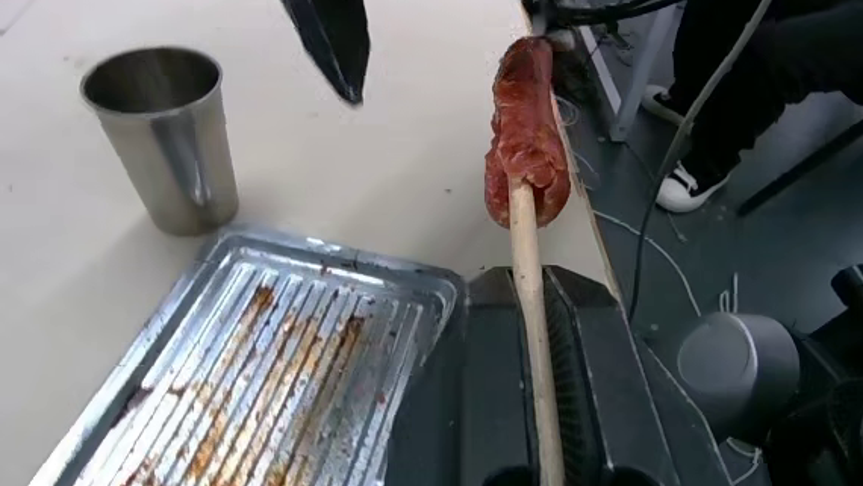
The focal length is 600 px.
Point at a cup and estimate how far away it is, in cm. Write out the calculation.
Pixel: (161, 135)
Opposite edges: (133, 50), (229, 220)
Size in the image = sqrt((229 - 133)^2 + (220 - 50)^2) = 195 px
Real size ≈ 10.6 cm
Depth = focal length * real size / size in the image = 600 * 10.6 / 195 = 32.6 cm
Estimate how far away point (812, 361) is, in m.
0.461
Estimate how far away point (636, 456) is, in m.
0.059
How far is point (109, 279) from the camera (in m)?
0.321
